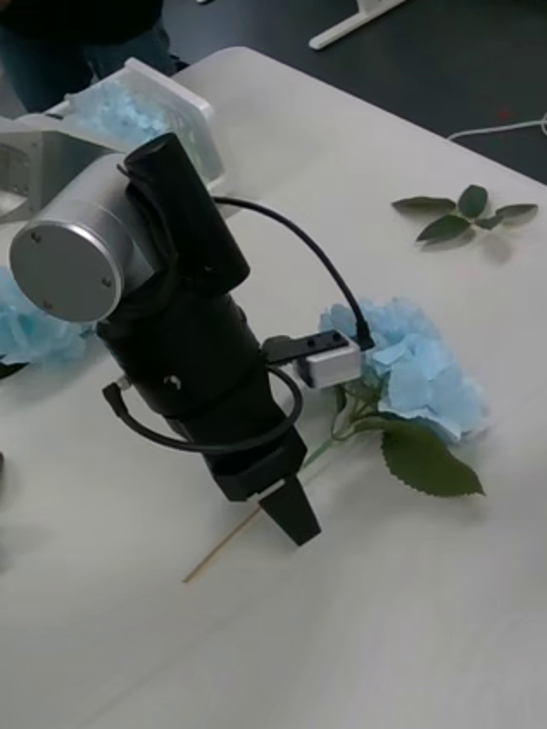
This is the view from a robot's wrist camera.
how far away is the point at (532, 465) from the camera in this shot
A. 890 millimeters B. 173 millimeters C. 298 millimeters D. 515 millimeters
D. 515 millimeters
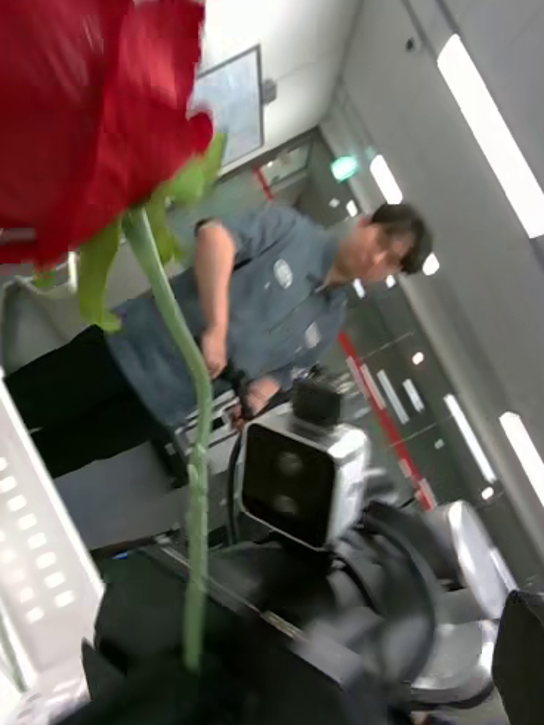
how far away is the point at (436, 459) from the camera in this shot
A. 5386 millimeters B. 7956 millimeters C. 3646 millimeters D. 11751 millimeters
A. 5386 millimeters
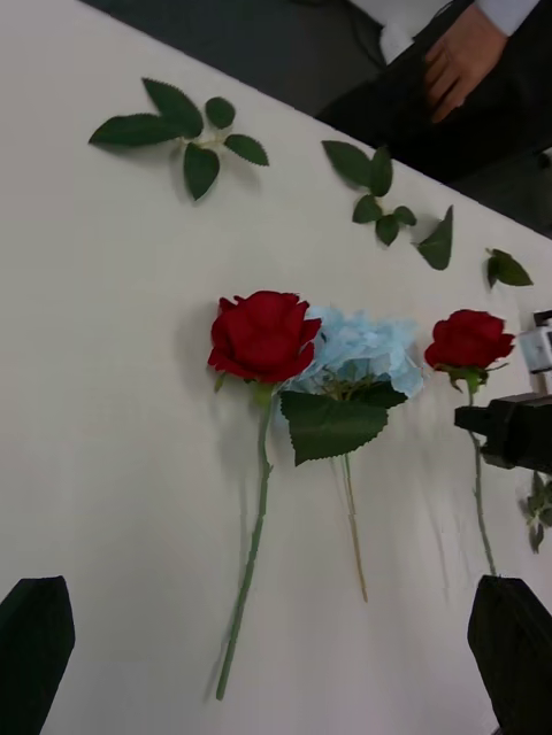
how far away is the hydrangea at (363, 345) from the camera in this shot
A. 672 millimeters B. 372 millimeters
B. 372 millimeters
